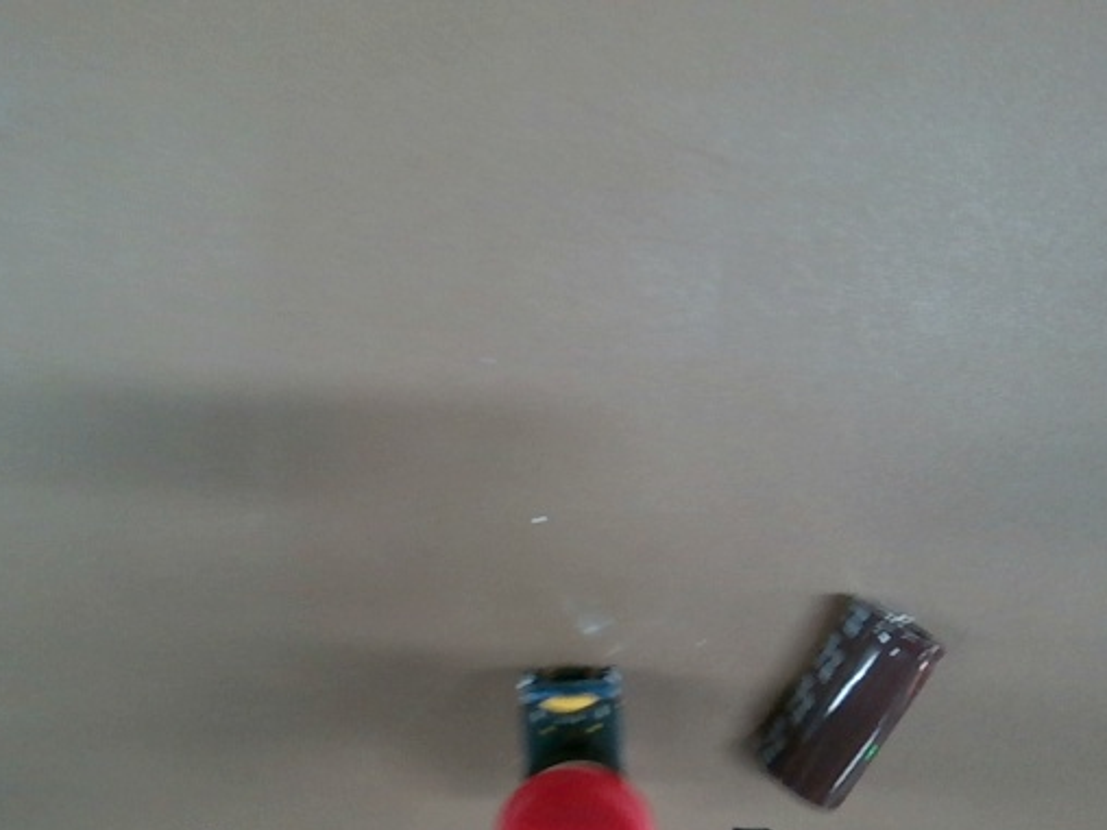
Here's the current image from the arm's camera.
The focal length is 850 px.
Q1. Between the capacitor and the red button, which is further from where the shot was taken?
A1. the capacitor

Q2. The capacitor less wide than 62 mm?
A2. yes

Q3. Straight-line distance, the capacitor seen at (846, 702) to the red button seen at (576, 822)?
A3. 97 mm

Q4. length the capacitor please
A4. 63 mm

